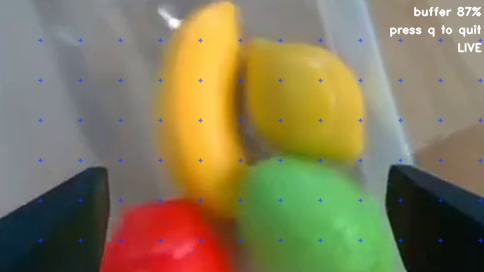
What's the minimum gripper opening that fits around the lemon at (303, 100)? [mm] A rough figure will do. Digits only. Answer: 46
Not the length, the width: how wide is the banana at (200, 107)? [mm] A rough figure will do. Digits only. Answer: 31
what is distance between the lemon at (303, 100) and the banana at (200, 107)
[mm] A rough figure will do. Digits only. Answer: 39
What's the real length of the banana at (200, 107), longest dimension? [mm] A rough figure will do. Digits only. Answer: 80
